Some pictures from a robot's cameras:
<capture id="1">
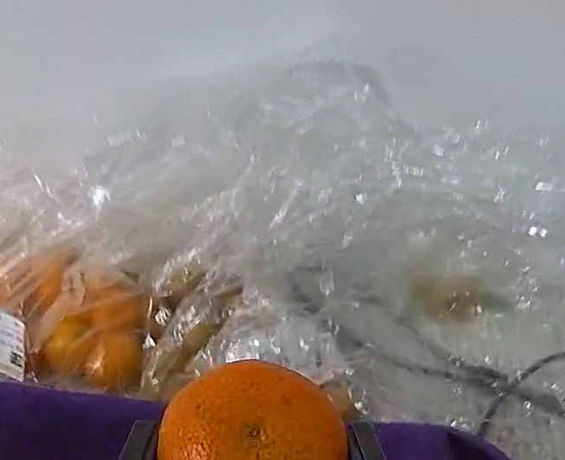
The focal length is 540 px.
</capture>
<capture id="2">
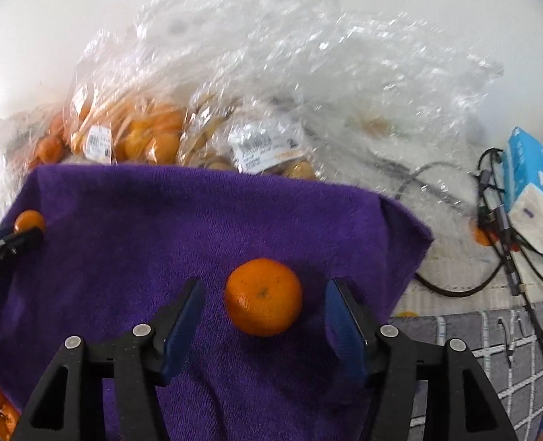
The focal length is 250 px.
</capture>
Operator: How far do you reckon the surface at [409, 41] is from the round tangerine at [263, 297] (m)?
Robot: Looks like 0.195m.
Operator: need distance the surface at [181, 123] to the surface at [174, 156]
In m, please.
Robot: Roughly 0.035m in a straight line.
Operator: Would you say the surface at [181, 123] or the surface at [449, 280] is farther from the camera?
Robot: The surface at [181, 123] is further.
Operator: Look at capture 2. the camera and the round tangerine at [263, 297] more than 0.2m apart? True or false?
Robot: False.
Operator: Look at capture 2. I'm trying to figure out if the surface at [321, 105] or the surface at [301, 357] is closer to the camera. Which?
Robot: The surface at [301, 357], I think.
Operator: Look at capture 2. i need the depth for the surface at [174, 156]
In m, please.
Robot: Roughly 0.204m.
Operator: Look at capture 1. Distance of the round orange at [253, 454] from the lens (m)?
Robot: 0.095m, roughly.
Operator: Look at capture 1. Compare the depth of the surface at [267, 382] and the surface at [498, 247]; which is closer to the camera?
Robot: The surface at [267, 382] is in front.
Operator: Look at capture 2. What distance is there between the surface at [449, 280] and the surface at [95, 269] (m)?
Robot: Estimated: 0.260m.
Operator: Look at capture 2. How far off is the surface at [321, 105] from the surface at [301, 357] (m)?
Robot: I'd say 0.174m.
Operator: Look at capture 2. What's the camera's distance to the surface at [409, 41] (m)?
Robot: Depth: 0.123m.
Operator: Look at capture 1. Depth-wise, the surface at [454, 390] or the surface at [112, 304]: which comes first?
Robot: The surface at [454, 390] is closest.
